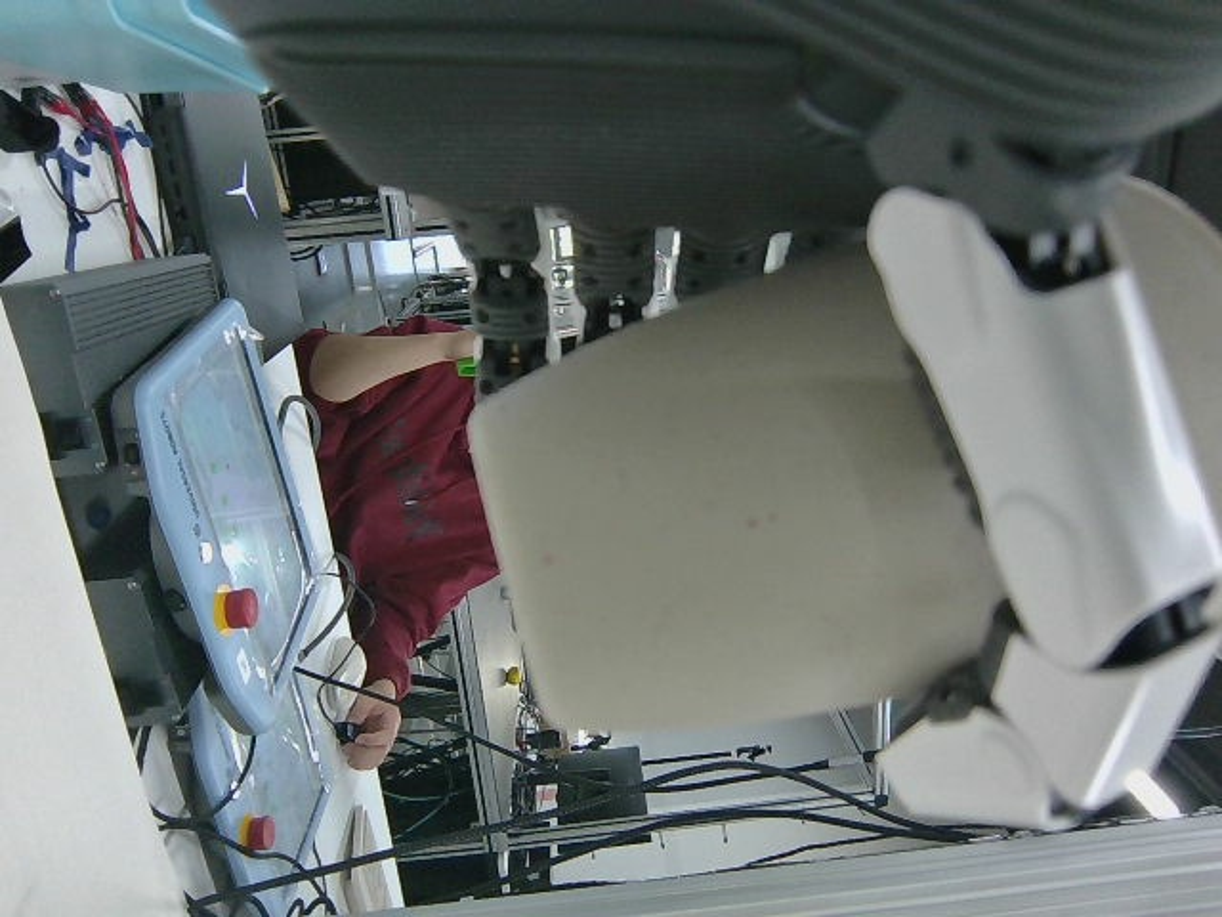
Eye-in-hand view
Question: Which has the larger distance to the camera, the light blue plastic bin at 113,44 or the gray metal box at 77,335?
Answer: gray metal box

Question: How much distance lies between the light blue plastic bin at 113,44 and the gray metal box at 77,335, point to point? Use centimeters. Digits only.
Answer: 18.2

